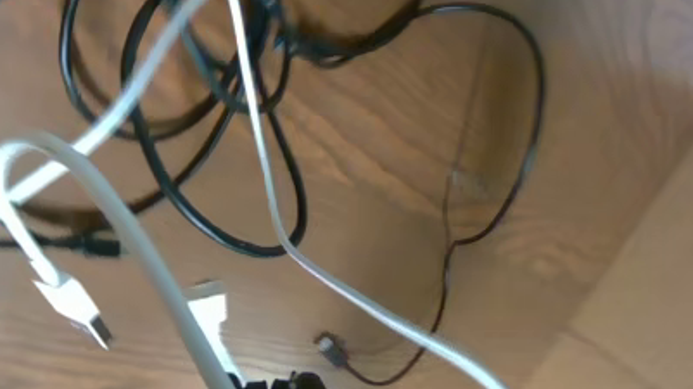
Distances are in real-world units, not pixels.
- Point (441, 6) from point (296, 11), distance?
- 12.1 centimeters
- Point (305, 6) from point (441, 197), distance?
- 23.9 centimeters
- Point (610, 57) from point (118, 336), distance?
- 52.0 centimeters
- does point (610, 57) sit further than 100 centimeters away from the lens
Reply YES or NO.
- NO
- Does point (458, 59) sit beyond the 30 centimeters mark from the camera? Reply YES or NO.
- YES
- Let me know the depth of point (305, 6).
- 31.2 centimeters
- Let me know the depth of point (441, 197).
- 50.0 centimeters
